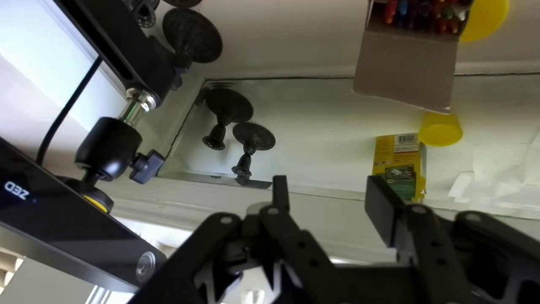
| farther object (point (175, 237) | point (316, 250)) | Point (175, 237) |
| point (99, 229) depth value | 17.1 cm |
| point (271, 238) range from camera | 10.3 cm |
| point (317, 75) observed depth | 46.8 cm |
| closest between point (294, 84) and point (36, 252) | Point (36, 252) |
